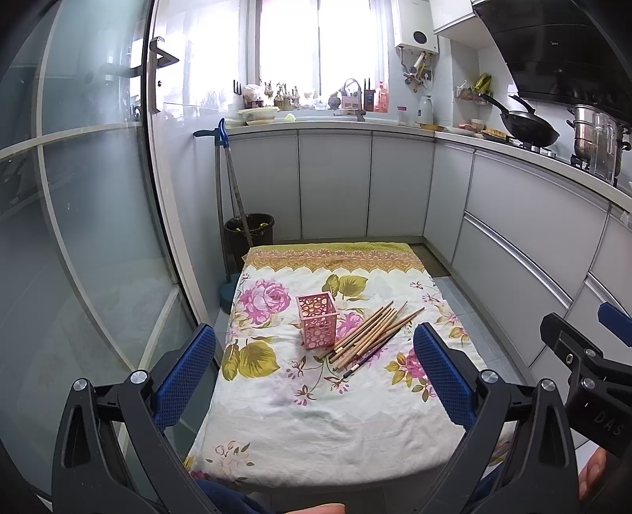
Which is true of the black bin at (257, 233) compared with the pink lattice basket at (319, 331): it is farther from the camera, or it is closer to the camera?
farther
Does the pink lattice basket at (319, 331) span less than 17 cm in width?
yes
